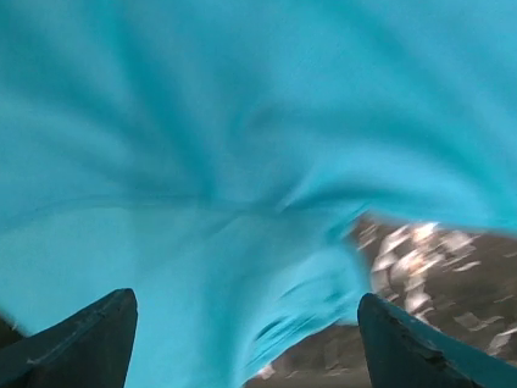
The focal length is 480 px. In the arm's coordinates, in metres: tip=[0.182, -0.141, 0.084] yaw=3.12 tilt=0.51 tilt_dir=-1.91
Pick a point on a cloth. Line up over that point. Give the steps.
Cloth: pixel (85, 110)
Spot straight below the gripper: (223, 228)
Offset right in the picture ≈ -0.053 m
Offset up in the picture ≈ 0.052 m
Picture right, in the arm's axes = (cos(yaw), sin(yaw)) = (cos(3.12), sin(3.12)) = (-1.000, 0.022)
Picture up, in the arm's axes = (-sin(yaw), cos(yaw)) = (-0.022, -1.000)
Move = offset right × picture right + offset up × picture up = -0.053 × (-1.000, 0.022) + 0.052 × (-0.022, -1.000) = (0.052, -0.053) m
Target = tip + move = (0.182, -0.141) + (0.052, -0.053) = (0.234, -0.194) m
Length of the move = √(0.052² + (-0.053)²) = 0.074 m
Lined up before the move (within 0.02 m)? 0.074 ≥ 0.02, so no
